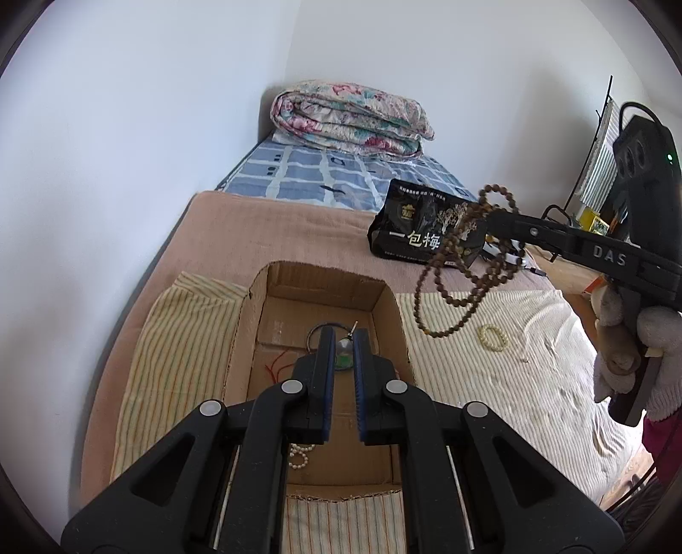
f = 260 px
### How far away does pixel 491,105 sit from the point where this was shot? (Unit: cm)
134.5 cm

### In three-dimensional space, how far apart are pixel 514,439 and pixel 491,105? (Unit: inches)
79.2 in

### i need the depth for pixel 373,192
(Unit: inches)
31.3 in

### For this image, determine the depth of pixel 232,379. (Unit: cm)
20.6 cm

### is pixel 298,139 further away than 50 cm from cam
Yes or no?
Yes

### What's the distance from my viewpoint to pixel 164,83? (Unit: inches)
10.1 in

